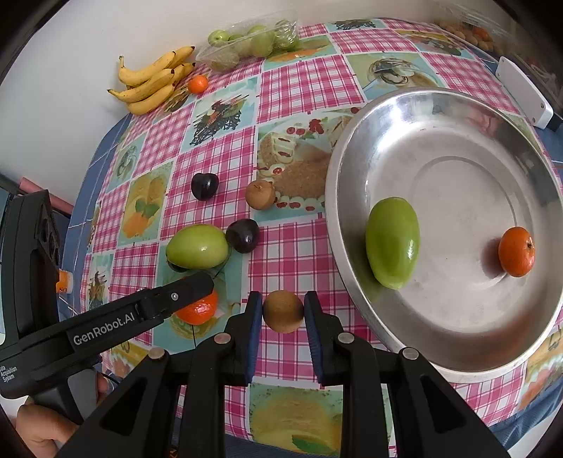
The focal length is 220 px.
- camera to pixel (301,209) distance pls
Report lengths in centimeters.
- 17.4 centimeters.
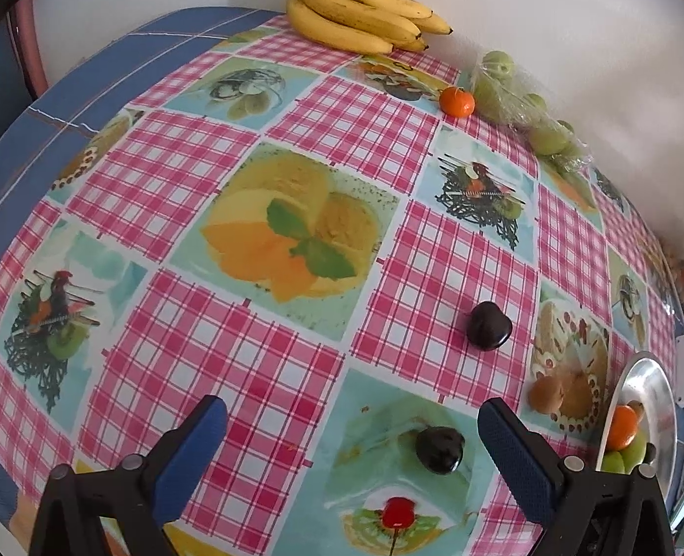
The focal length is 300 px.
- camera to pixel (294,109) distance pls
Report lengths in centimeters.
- 23.6 centimeters.
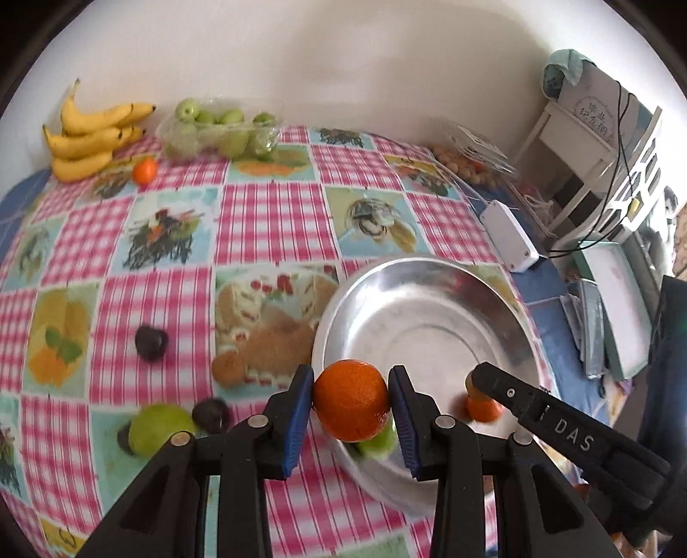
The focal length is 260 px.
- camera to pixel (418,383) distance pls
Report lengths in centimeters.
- 21.7 centimeters.
